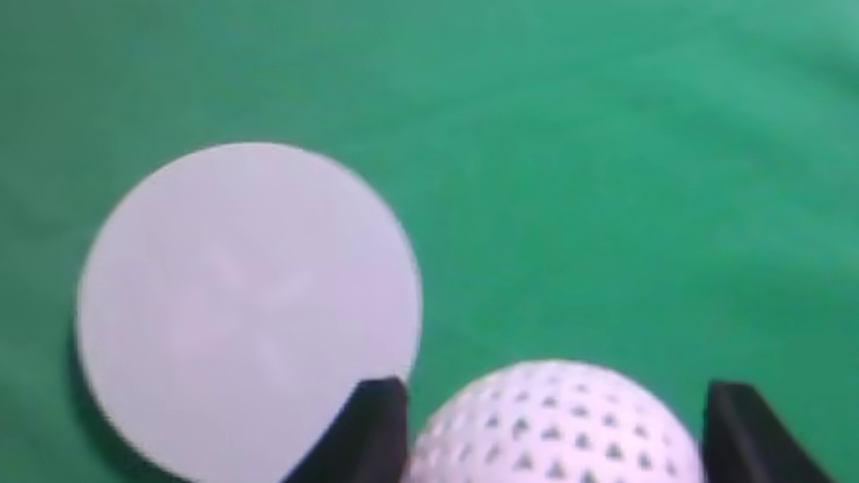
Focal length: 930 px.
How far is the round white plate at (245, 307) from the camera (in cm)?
31.7
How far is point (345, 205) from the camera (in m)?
0.321
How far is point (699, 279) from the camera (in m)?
0.297
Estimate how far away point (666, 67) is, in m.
0.309
